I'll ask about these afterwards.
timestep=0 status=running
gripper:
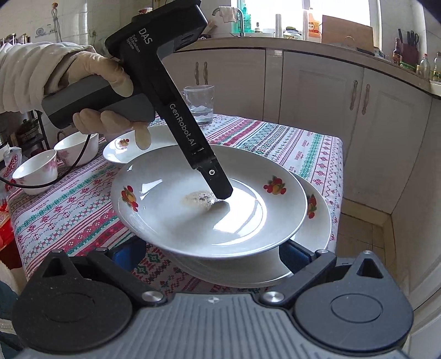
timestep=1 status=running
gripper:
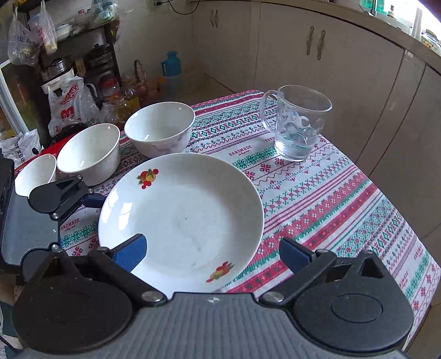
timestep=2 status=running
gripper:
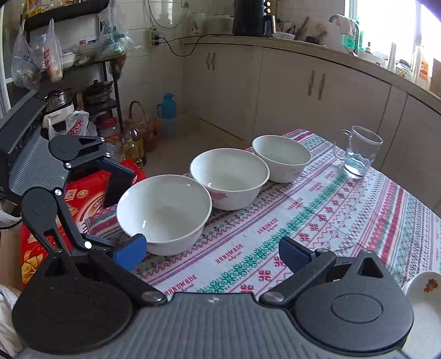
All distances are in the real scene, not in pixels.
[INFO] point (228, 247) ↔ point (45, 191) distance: 9 in
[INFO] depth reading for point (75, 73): 41 in
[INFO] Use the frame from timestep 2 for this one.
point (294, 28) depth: 43 in
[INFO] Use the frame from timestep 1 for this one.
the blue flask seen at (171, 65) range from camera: 54 in
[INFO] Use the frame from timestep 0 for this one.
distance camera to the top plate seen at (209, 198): 7 in
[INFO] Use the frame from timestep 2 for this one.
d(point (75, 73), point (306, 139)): 59 in
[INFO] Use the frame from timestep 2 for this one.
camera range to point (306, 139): 20 in
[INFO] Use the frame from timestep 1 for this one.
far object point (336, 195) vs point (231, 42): point (231, 42)
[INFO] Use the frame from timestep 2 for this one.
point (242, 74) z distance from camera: 47 in
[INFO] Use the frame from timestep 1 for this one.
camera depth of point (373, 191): 10 in
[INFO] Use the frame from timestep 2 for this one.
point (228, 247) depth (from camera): 10 in
